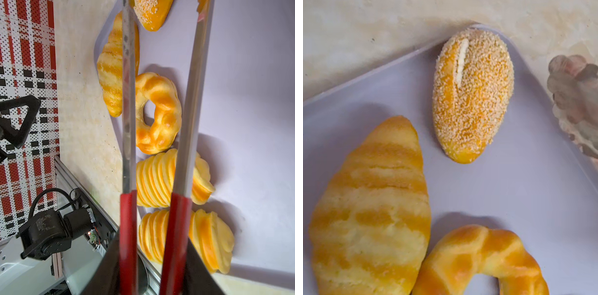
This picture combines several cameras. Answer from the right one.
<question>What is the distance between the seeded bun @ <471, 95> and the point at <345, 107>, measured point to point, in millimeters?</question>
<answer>approx 92 millimeters</answer>
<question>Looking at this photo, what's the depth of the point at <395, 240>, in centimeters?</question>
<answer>About 19.4 centimeters from the camera.</answer>
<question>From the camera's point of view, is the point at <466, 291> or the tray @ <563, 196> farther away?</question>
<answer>It would be the tray @ <563, 196>.</answer>
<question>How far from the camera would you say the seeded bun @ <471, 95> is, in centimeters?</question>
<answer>Somewhere near 24.4 centimeters.</answer>
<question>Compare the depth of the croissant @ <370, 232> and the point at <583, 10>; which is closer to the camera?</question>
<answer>The croissant @ <370, 232> is closer.</answer>
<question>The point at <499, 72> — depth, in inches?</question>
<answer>I'd say 10.0 inches.</answer>
